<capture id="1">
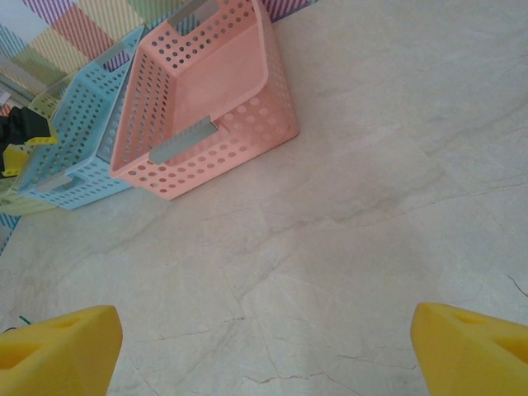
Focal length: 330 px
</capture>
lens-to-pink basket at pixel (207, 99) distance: 476 mm
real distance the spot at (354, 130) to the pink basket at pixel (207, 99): 251 mm
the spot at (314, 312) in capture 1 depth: 249 mm
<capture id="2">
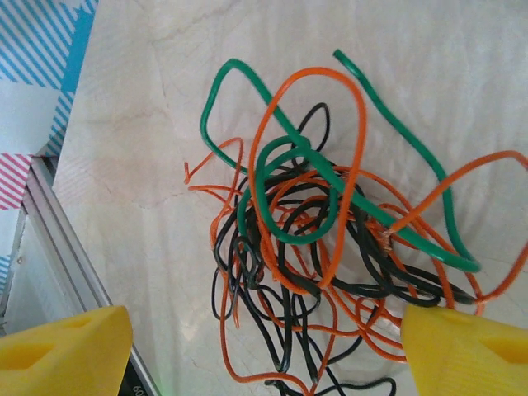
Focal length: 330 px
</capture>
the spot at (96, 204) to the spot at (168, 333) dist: 132 mm
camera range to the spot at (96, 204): 282 mm
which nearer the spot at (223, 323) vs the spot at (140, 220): the spot at (223, 323)
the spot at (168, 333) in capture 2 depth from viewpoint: 226 mm
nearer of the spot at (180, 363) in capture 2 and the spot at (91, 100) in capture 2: the spot at (180, 363) in capture 2
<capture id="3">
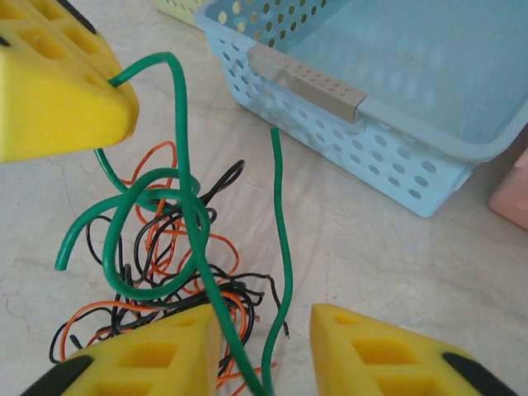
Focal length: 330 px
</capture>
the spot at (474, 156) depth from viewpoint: 137 mm
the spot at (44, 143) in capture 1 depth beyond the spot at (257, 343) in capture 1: 283 mm
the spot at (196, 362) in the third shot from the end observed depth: 286 mm
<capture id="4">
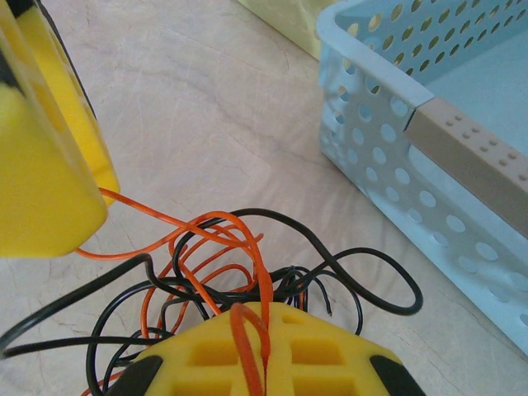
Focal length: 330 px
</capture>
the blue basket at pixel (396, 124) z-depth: 130 mm
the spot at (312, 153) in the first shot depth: 323 mm
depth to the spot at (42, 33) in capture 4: 96 mm
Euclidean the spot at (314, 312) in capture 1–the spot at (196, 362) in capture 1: 120 mm
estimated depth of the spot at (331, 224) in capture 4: 177 mm
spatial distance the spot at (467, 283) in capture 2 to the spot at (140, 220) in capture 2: 205 mm
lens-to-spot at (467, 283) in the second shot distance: 112 mm
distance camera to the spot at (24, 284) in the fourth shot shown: 163 mm
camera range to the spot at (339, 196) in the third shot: 231 mm
